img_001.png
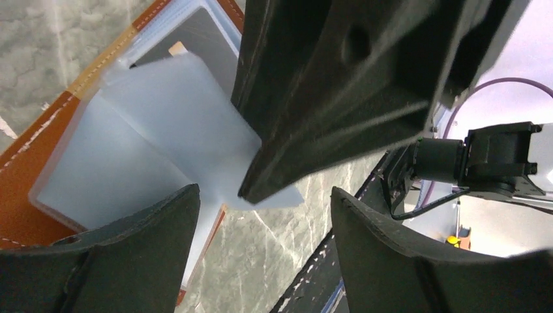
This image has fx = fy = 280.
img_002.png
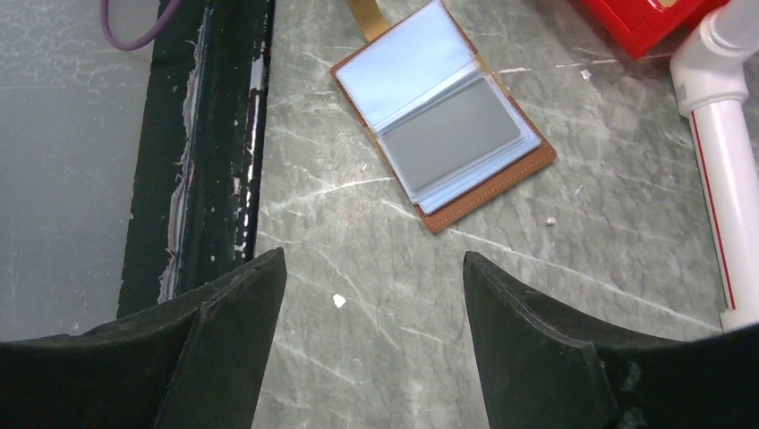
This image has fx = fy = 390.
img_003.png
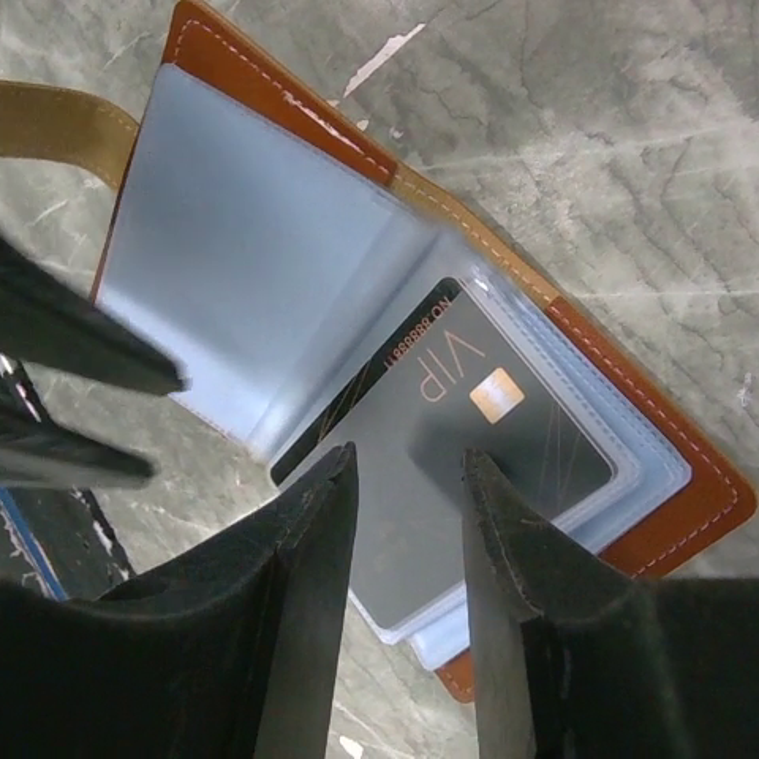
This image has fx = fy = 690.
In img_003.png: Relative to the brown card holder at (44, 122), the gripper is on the right.
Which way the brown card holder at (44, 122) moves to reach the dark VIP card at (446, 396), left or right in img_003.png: right.
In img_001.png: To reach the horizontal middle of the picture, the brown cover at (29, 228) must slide right.
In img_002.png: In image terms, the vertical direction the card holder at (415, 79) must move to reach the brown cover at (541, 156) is down.
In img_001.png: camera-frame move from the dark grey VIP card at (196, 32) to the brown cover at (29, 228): 5.3 centimeters left, 9.8 centimeters down and 4.7 centimeters back
